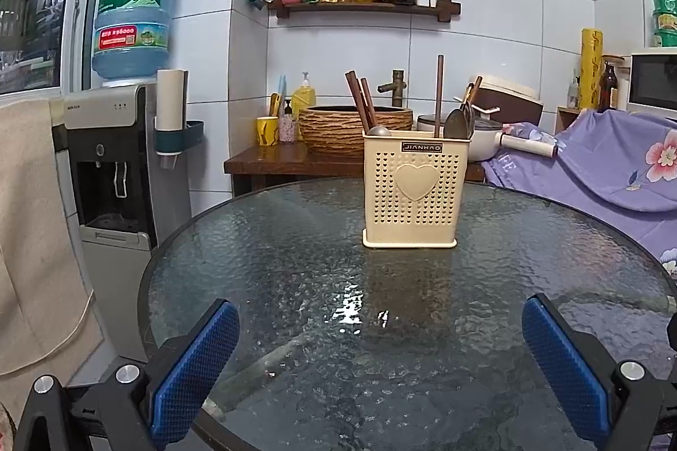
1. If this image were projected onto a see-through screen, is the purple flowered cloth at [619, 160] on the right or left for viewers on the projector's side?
Right
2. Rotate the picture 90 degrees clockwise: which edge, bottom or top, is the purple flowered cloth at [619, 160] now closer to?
Bottom
